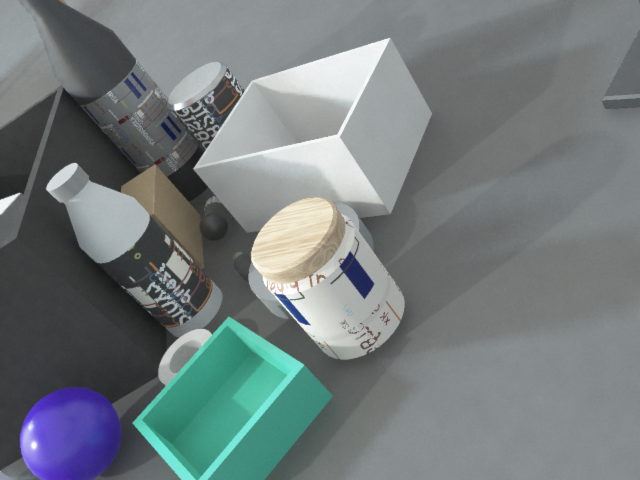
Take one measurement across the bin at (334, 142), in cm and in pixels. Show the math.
Actual size: about 21.5 cm
Edges: (205, 182), (431, 113)
Size in the image = sqrt((431 - 205)^2 + (182 - 113)^2) = 236 px
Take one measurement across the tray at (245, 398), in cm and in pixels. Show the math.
Actual size: about 10.2 cm
Edges: (177, 474), (286, 354)
Size in the image = sqrt((286 - 177)^2 + (474 - 354)^2) = 162 px
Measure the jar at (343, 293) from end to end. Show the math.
Actual size: about 11.2 cm
Edges: (276, 215), (384, 341)
Size in the image = sqrt((384 - 276)^2 + (341 - 215)^2) = 166 px
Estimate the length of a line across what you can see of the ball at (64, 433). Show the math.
Actual size: about 6.9 cm
Edges: (21, 433), (120, 433)
Size in the image = 120 - 21 = 99 px
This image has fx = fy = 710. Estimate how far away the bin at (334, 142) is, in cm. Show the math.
Distance from the camera = focal length * actual size / size in the image = 710 * 21.5 / 236 = 64.7 cm
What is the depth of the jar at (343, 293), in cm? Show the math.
Distance from the camera = focal length * actual size / size in the image = 710 * 11.2 / 166 = 47.9 cm
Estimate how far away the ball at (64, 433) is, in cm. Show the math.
Distance from the camera = focal length * actual size / size in the image = 710 * 6.9 / 99 = 49.5 cm
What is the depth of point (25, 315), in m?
0.54
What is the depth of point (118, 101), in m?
0.72
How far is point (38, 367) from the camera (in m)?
0.57
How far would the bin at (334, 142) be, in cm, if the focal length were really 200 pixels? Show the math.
Distance from the camera = focal length * actual size / size in the image = 200 * 21.5 / 236 = 18.2 cm
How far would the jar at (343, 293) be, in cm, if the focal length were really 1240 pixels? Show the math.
Distance from the camera = focal length * actual size / size in the image = 1240 * 11.2 / 166 = 83.7 cm
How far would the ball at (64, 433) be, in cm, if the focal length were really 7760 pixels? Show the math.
Distance from the camera = focal length * actual size / size in the image = 7760 * 6.9 / 99 = 540.8 cm
